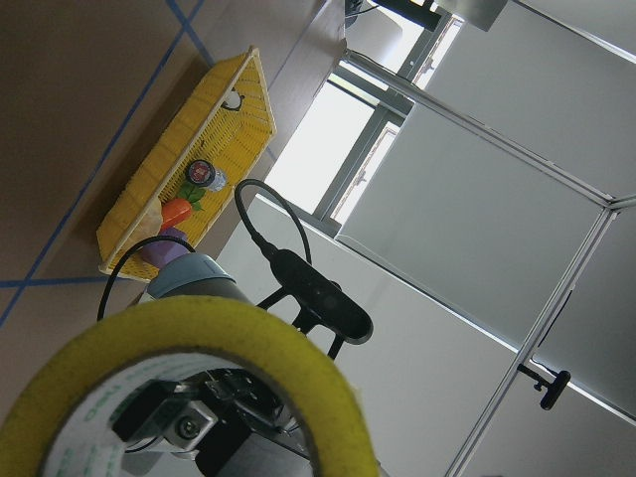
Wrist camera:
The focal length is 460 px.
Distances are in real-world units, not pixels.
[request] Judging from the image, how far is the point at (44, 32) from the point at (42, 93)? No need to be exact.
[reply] About 63 millimeters
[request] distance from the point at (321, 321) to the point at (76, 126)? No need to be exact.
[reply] About 397 millimeters
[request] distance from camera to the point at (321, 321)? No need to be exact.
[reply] About 319 millimeters
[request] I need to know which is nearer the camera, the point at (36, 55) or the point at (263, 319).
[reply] The point at (263, 319)
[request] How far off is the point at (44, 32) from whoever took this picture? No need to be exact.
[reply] About 420 millimeters
